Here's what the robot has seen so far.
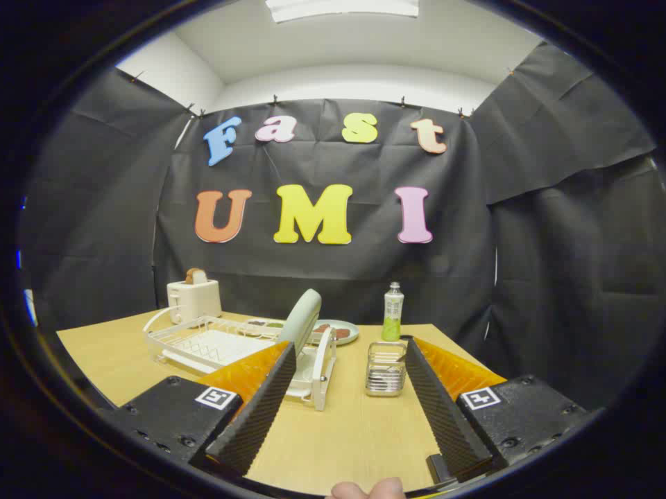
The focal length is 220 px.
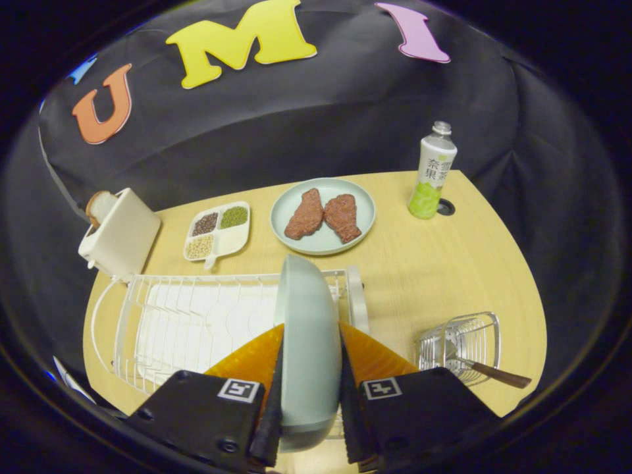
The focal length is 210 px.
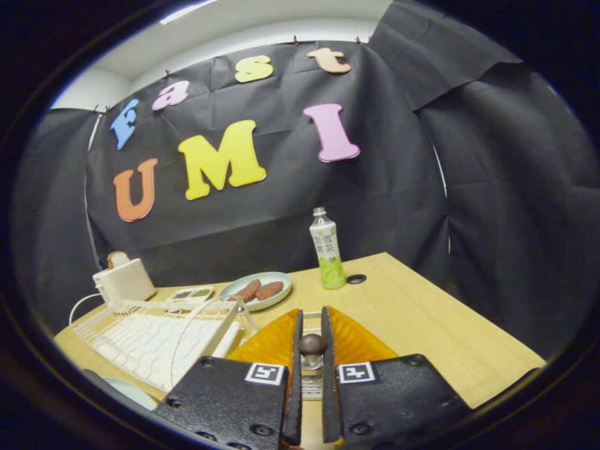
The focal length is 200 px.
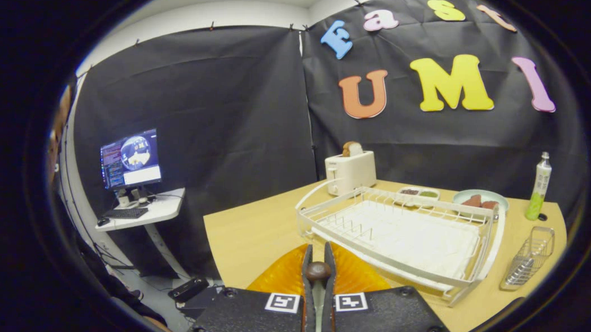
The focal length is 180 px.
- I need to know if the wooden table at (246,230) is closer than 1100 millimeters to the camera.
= Yes.
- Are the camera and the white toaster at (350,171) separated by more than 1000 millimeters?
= No.
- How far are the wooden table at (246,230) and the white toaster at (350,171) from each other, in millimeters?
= 401
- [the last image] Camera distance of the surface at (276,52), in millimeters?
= 965
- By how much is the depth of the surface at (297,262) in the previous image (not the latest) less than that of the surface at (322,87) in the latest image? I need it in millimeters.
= 293
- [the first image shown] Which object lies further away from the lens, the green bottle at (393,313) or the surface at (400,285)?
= surface at (400,285)
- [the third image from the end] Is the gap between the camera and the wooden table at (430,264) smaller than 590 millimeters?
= Yes.
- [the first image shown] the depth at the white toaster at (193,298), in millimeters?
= 622
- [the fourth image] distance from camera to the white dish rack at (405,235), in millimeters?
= 314
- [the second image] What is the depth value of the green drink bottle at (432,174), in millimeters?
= 301
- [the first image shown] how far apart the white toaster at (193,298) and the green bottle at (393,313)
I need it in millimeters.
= 658
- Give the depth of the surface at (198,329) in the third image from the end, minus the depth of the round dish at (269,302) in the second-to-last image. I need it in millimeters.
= -128
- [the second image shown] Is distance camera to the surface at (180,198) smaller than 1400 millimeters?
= Yes.
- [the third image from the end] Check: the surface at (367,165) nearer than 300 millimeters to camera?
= No.
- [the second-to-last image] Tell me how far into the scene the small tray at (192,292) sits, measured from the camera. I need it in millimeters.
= 573
